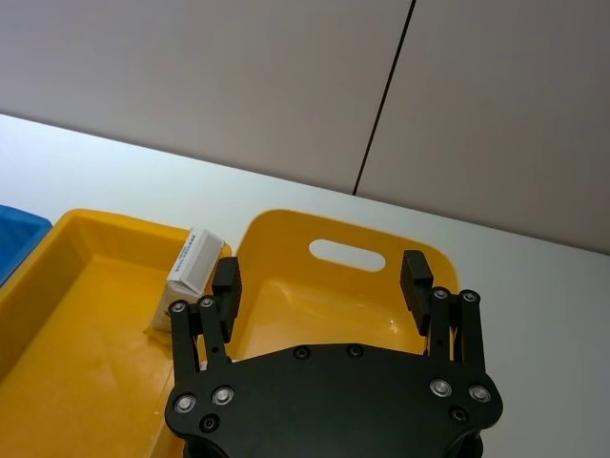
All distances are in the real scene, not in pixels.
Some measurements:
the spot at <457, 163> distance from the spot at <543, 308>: 22.1 cm.
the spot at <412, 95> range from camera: 43.1 cm.
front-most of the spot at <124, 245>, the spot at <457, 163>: The spot at <124, 245>.
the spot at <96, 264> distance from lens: 41.9 cm.
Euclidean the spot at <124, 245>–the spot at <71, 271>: 6.1 cm.
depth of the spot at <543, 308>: 48.5 cm.
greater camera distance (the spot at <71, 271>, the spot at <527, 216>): The spot at <527, 216>.
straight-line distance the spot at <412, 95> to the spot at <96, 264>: 40.8 cm.
